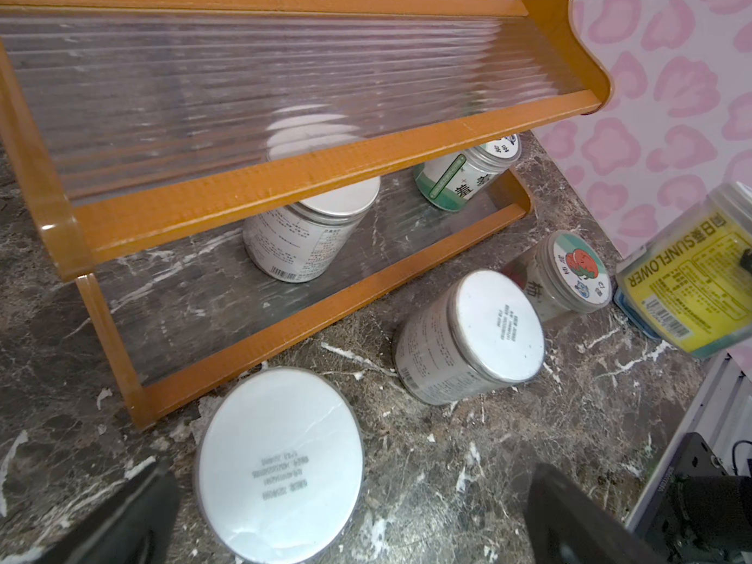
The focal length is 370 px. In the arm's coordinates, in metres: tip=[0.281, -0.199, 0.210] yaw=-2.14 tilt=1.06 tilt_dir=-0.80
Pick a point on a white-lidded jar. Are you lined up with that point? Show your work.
White-lidded jar: at (279, 458)
Going straight down, the gripper lands at: (272, 495)
Error right in the picture ~ 0.002 m
Error up in the picture ~ 0.015 m
Picture right, in the arm's axes = (cos(yaw), sin(yaw)) = (cos(-2.14), sin(-2.14)) = (-0.539, -0.842)
Picture up, in the arm's axes = (-sin(yaw), cos(yaw)) = (0.842, -0.539)
Move = error right * picture right + error up * picture up = 0.002 * (-0.539, -0.842) + 0.015 * (0.842, -0.539) = (0.012, -0.010) m
New position = tip + move = (0.281, -0.199) + (0.012, -0.010) = (0.293, -0.209) m
Distance to move = sqrt(0.012**2 + (-0.010)**2) = 0.016 m
Lined up (within 0.02 m)? 0.016 < 0.02, so yes
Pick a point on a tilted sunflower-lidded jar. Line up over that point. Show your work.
Tilted sunflower-lidded jar: at (687, 287)
Going straight down, the gripper lands at: (272, 495)
Error right in the picture ~ 0.248 m
Error up in the picture ~ 0.111 m
Picture right, in the arm's axes = (cos(yaw), sin(yaw)) = (cos(-2.14), sin(-2.14)) = (-0.539, -0.842)
Picture up, in the arm's axes = (-sin(yaw), cos(yaw)) = (0.842, -0.539)
Move = error right * picture right + error up * picture up = 0.248 * (-0.539, -0.842) + 0.111 * (0.842, -0.539) = (-0.040, -0.269) m
New position = tip + move = (0.281, -0.199) + (-0.040, -0.269) = (0.241, -0.468) m
Distance to move = sqrt((-0.040)**2 + (-0.269)**2) = 0.272 m
Lined up before the move (within 0.02 m)? 0.272 >= 0.02, so no
